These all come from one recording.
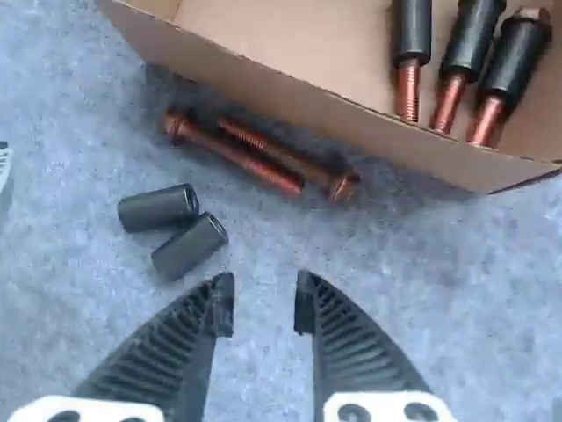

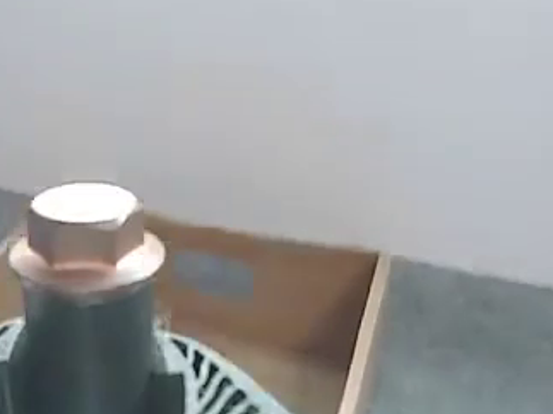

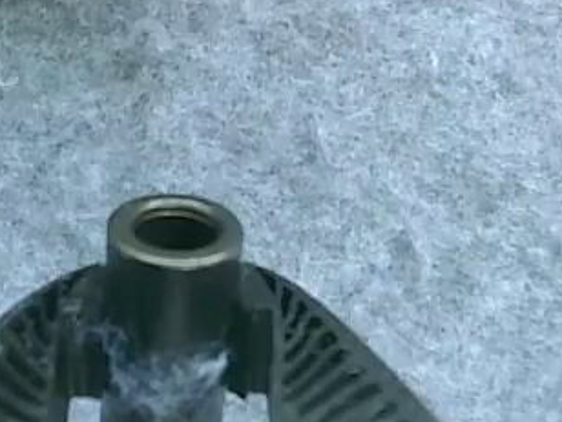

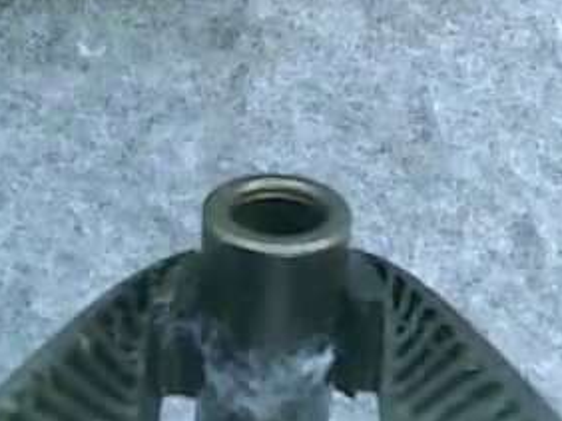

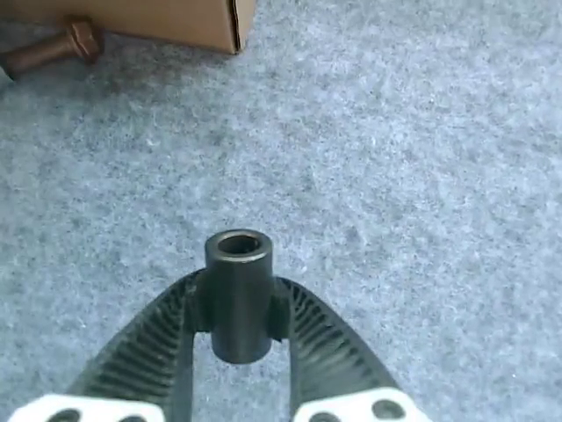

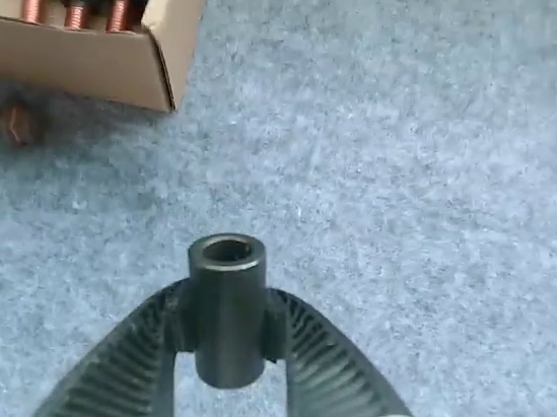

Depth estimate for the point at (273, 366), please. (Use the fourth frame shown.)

approximately 11.5 centimetres

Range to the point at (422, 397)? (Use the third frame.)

approximately 16.8 centimetres

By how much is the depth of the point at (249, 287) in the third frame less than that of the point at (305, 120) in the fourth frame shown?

5.9 centimetres

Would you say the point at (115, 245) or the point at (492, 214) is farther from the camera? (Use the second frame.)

the point at (492, 214)

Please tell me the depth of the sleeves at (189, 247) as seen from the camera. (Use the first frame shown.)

approximately 18.7 centimetres

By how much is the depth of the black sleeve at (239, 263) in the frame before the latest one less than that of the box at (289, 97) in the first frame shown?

5.8 centimetres

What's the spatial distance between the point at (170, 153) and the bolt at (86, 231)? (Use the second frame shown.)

approximately 42.3 centimetres

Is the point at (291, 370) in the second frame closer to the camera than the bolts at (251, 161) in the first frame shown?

no

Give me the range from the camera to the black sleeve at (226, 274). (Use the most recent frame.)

approximately 10.3 centimetres

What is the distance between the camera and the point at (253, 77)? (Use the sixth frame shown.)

approximately 21.3 centimetres

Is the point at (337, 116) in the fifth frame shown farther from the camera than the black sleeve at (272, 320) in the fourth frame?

yes

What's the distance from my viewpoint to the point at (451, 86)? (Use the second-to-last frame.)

approximately 17.9 centimetres

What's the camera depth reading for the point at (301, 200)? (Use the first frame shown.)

approximately 19.7 centimetres

